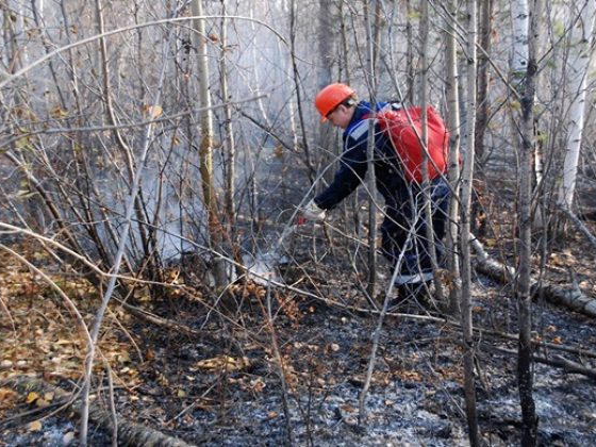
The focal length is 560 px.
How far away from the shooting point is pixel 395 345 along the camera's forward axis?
3.42 meters

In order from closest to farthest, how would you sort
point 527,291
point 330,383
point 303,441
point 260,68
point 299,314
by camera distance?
point 527,291 → point 303,441 → point 330,383 → point 299,314 → point 260,68

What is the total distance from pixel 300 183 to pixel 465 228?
670 centimetres

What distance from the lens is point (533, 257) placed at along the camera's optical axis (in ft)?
15.7

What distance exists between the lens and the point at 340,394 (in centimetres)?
295

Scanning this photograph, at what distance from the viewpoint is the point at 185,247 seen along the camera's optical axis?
470 centimetres

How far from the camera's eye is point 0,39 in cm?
434

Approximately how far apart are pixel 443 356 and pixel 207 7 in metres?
3.35

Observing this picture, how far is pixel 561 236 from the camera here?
5462 millimetres

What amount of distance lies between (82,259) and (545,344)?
2.36 meters

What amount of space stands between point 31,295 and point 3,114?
1.02m

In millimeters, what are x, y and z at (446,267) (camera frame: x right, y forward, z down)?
(1143, 4311, 340)

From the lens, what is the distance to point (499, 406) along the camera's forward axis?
2760 mm

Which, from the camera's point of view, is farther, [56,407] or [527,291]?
[56,407]

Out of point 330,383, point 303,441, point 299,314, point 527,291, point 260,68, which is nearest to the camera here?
point 527,291

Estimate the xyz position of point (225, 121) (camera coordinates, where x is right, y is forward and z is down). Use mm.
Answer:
(-462, 3552, -645)

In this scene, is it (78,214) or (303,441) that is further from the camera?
(78,214)

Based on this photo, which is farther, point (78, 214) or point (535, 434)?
point (78, 214)

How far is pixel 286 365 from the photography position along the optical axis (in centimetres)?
299

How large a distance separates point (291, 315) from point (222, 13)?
7.14 feet

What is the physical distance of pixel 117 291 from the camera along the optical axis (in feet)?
12.9

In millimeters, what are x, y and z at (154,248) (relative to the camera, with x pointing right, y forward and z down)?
(-964, 3770, 168)

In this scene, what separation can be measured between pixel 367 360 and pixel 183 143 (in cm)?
188
